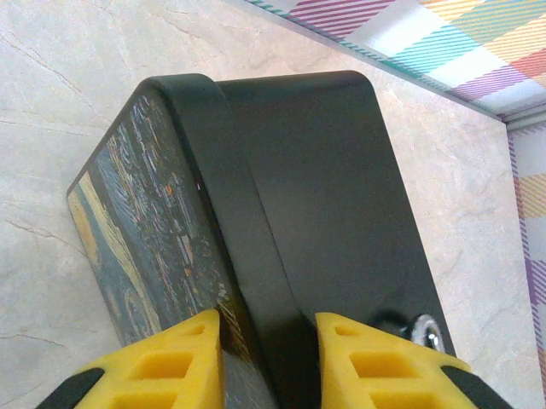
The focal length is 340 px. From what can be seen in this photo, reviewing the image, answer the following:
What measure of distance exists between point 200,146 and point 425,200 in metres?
0.444

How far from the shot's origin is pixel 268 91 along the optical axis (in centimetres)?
9.8

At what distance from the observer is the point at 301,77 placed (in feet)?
0.359

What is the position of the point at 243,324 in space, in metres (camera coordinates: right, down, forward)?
(-0.006, 0.027, 0.077)

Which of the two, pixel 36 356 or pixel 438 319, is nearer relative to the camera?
pixel 438 319

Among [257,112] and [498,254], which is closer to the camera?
[257,112]

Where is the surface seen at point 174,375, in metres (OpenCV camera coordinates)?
(-0.020, 0.037, 0.072)

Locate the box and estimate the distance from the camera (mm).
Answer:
[145,239], 114 mm

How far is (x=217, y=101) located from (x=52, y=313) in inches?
7.58

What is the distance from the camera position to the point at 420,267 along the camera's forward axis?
123 mm

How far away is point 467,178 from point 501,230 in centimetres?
13.4

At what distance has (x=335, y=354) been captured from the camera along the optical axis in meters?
0.068

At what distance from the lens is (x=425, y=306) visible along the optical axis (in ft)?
0.395

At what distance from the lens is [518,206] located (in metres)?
0.692

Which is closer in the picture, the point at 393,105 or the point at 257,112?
the point at 257,112

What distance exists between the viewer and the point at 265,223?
83 millimetres

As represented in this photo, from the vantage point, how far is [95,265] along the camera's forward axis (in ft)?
0.654

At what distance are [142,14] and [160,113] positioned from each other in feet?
0.765
